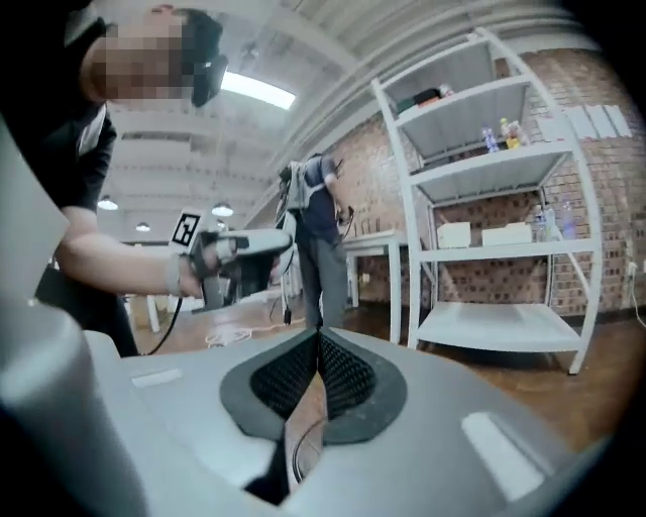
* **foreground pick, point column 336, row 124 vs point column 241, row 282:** point column 241, row 282
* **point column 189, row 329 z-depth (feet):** 4
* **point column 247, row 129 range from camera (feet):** 6
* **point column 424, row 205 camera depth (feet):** 4
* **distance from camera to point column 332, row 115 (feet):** 5
